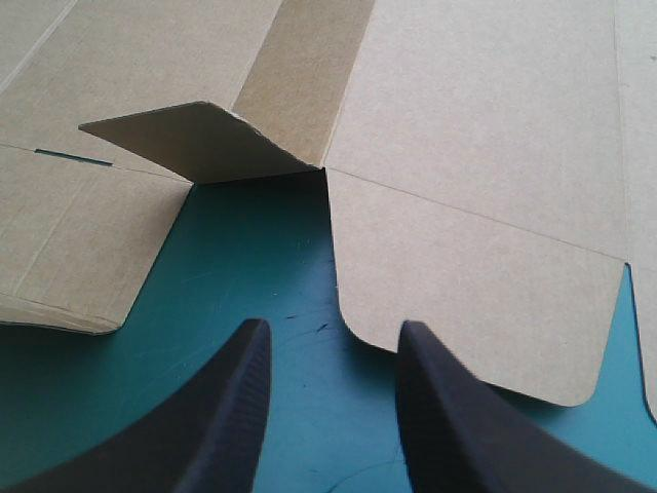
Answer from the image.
approach-axis distance from the gripper tips to the box near x=472, y=154: 21 cm
the box near x=472, y=154 horizontal side vs hand: right
